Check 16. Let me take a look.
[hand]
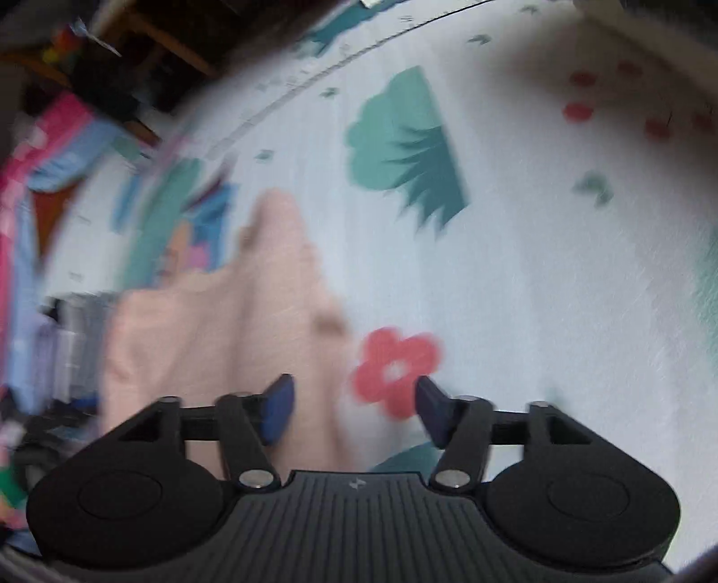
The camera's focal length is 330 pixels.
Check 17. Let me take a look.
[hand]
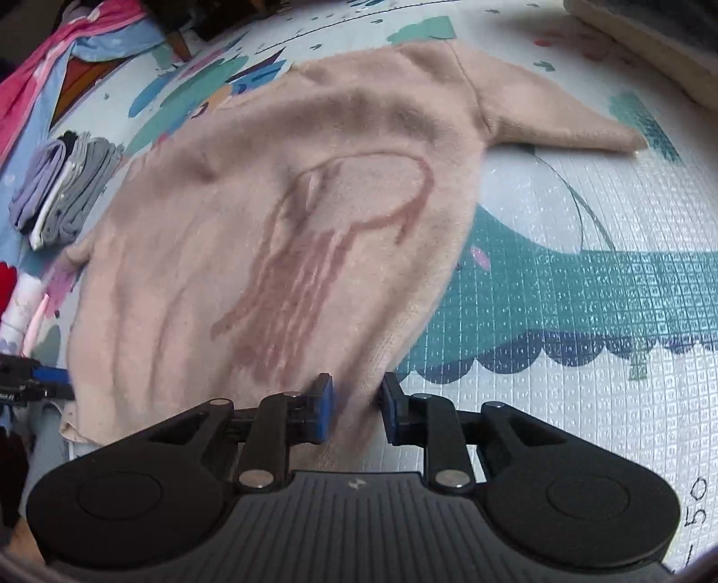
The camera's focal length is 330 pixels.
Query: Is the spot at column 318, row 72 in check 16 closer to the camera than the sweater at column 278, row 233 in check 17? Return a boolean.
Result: false
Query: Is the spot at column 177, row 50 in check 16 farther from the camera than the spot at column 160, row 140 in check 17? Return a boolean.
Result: true
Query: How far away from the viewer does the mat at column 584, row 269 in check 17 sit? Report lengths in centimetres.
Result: ~16.0 cm
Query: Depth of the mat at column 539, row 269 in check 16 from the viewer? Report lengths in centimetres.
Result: ~16.3 cm
